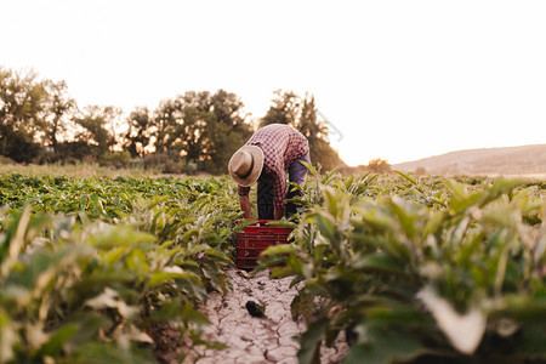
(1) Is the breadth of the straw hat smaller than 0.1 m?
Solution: No
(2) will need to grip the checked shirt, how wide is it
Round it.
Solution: 0.5 m
